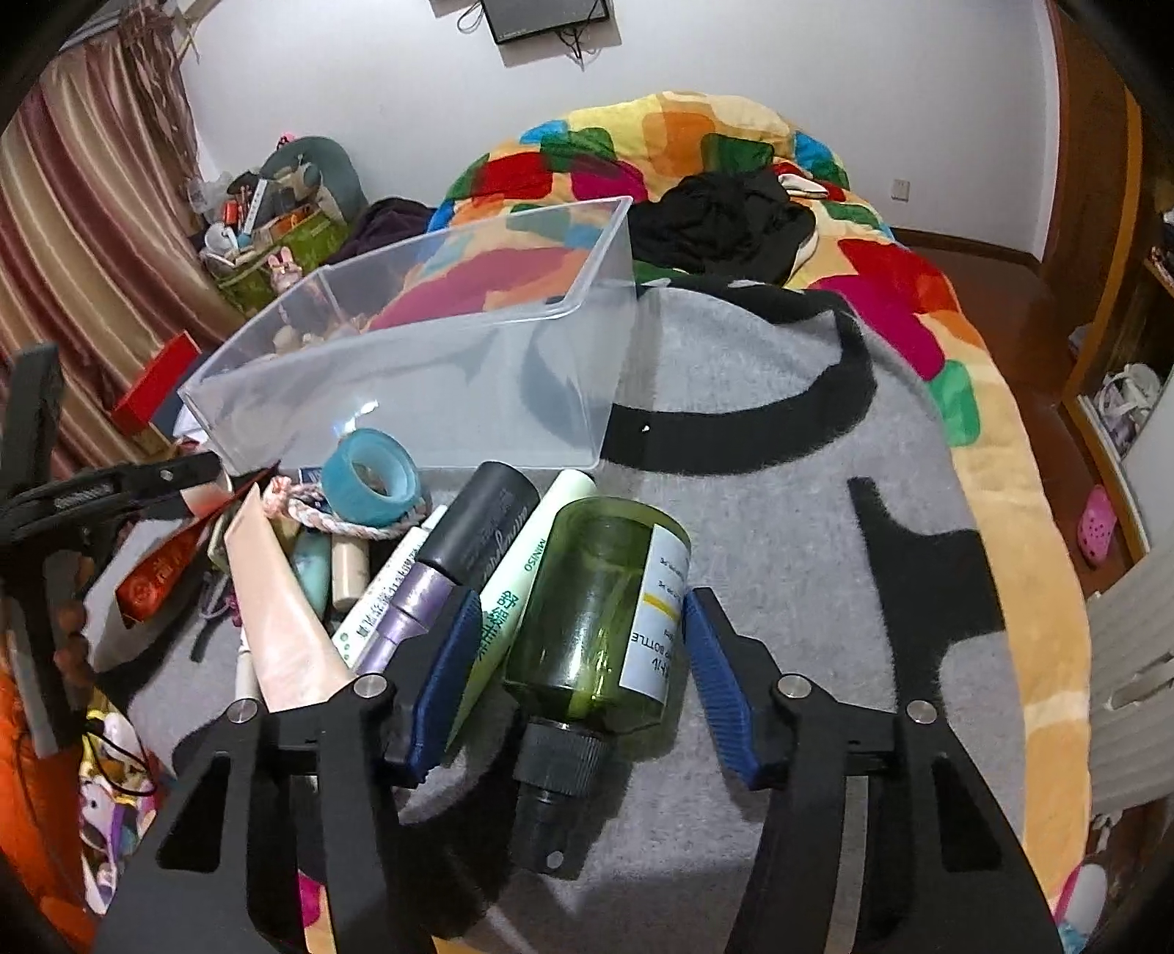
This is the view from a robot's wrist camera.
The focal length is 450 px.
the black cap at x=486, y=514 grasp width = 2.4 cm
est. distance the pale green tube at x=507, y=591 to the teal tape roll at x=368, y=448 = 8.4 cm
